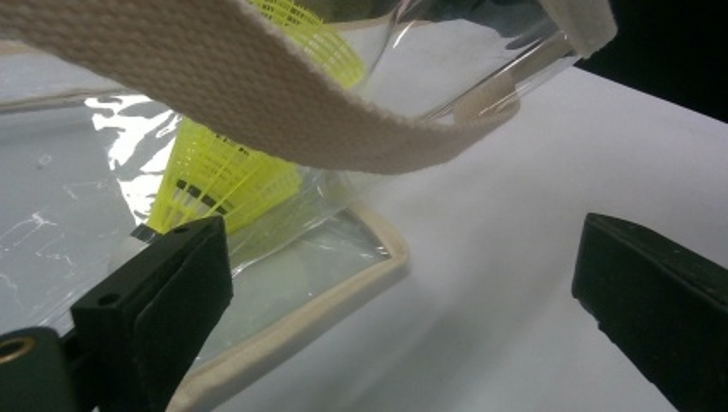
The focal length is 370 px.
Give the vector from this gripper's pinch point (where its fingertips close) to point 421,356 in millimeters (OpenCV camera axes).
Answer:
(14, 58, 45)

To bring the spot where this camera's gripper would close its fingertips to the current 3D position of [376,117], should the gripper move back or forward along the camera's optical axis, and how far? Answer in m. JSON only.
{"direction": "back", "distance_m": 0.048}

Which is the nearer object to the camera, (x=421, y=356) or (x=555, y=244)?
(x=421, y=356)

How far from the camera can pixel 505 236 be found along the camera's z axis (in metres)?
0.228

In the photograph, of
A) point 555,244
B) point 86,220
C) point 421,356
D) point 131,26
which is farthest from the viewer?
point 555,244

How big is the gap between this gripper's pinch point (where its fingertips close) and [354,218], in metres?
0.099

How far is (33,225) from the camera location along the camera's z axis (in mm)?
173

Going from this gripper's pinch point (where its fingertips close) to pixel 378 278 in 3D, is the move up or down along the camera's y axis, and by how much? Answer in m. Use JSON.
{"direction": "down", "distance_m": 0.028}

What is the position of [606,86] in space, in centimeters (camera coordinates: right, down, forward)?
(33.9, -16.5, 51.2)

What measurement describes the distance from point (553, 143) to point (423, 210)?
18.5 centimetres

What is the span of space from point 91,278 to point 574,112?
17.90 inches

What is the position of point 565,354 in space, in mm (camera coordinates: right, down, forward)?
(94, 69, 171)

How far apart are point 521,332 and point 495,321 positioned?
1.3 cm

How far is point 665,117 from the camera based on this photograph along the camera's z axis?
455 mm

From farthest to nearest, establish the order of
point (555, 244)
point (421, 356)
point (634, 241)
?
1. point (555, 244)
2. point (421, 356)
3. point (634, 241)

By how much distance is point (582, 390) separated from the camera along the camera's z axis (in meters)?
0.159

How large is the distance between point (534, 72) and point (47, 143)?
0.869 ft

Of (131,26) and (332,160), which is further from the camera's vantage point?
(332,160)

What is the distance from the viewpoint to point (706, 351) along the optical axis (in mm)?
61

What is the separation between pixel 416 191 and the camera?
0.811 ft

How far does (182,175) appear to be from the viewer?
149mm

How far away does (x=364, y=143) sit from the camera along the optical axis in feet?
0.235

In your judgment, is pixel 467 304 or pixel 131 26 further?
pixel 467 304

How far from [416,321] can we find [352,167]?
0.363 ft

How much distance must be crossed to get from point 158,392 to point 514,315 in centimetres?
16.4

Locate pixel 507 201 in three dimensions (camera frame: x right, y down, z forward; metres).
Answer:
(0.100, -0.002, 0.256)

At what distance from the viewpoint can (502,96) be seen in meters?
0.137
